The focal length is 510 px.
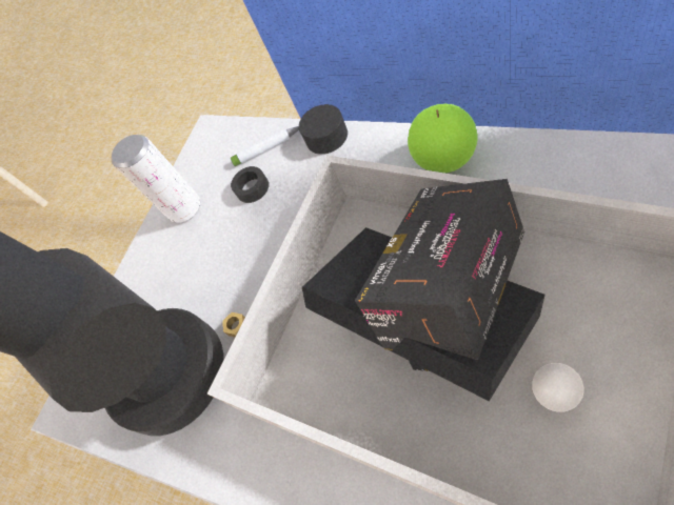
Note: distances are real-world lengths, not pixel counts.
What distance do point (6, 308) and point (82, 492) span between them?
1.272 meters

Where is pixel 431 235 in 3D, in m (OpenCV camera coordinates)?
(0.087, -0.016, 0.469)

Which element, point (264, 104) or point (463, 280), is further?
point (264, 104)

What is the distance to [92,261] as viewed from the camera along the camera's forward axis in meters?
0.510

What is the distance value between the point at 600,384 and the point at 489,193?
20.4 cm

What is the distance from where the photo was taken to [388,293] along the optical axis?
0.434 meters

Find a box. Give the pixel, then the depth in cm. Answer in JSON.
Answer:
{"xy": [445, 268], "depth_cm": 42.4}

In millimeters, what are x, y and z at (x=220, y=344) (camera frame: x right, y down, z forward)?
(-137, 109, 602)

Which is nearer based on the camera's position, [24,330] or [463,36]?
[24,330]

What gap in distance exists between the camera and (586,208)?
1.614 ft

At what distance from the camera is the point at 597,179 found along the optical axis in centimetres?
57.6

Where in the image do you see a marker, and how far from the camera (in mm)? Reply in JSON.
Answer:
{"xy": [263, 145], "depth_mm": 738}

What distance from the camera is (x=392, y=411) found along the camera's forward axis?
512 mm

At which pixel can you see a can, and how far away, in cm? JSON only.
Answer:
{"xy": [155, 178], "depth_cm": 64.6}

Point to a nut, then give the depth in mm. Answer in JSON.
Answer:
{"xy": [230, 323], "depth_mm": 615}

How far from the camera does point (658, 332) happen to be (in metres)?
0.478

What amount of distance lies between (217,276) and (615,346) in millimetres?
459

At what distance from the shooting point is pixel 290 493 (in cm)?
50.5

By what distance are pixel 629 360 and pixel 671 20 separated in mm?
521

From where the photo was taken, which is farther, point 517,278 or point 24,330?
point 517,278

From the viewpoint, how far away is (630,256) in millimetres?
520
